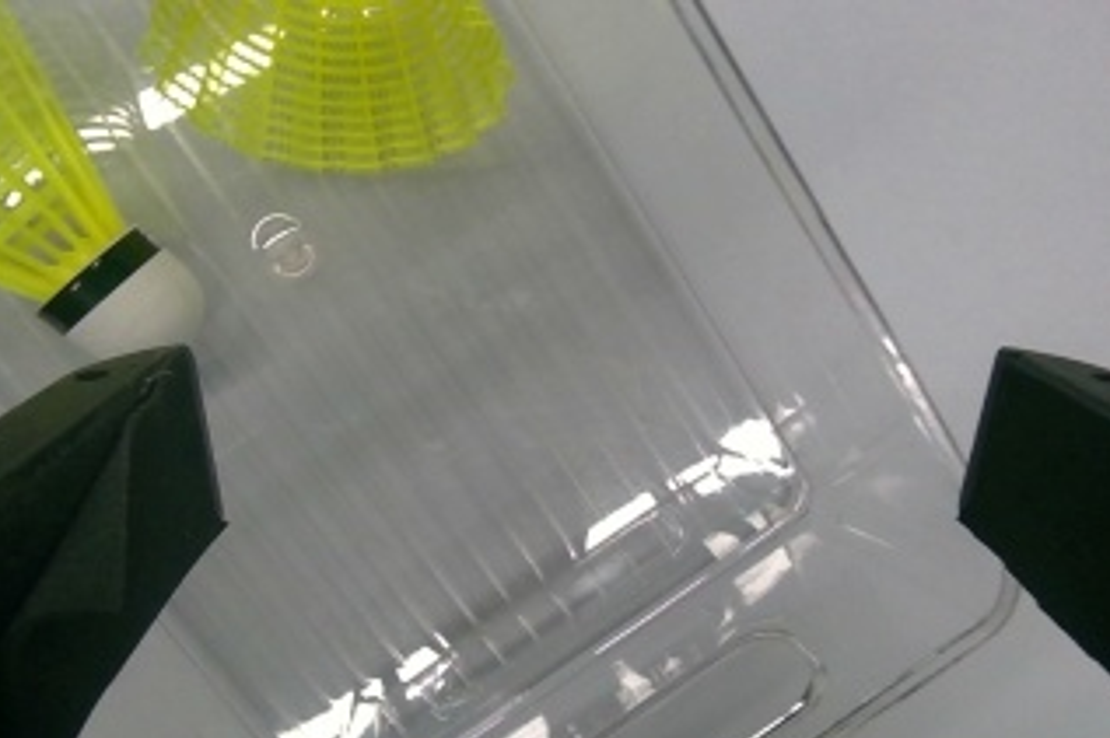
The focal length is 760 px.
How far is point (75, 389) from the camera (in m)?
0.075
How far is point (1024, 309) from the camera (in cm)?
20.4
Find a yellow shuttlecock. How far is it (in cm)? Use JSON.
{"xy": [351, 85], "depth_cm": 16.2}
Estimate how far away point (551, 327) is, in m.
0.187
